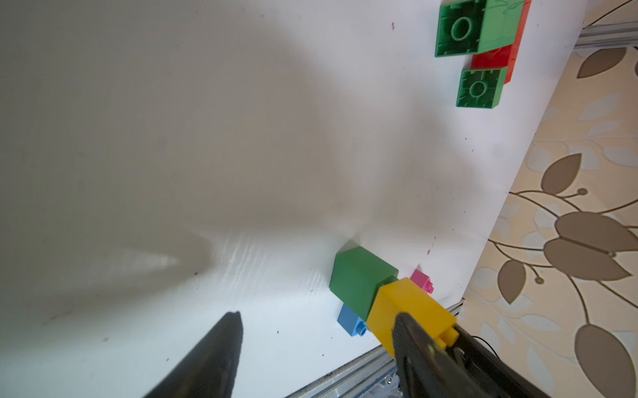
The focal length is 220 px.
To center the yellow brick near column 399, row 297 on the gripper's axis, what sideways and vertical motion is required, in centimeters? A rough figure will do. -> right by 5 centimeters / down by 3 centimeters
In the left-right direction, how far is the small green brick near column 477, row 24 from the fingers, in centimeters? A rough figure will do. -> right by 11 centimeters
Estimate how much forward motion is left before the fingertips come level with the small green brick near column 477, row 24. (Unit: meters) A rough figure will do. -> 0.13 meters
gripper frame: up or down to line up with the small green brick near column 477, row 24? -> up
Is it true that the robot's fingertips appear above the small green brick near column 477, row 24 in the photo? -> no
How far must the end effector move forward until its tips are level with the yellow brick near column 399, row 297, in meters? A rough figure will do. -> 0.04 meters
